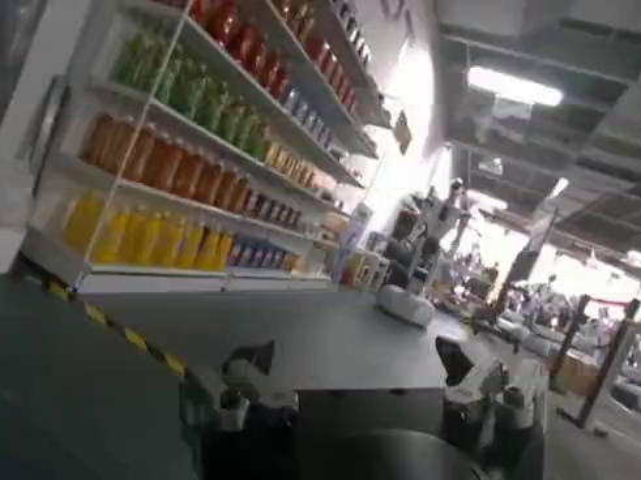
estimated depth of the surface at 12,385: 89 cm
lens-to-surface at 226,128 distance: 200 cm
the surface at 233,320 observed depth: 207 cm
distance from camera to the surface at 601,42: 456 cm
closer one (the surface at 45,167, the surface at 184,253): the surface at 45,167
distance from camera to the surface at 251,222: 262 cm
direct distance the surface at 601,42–the surface at 184,253: 496 cm
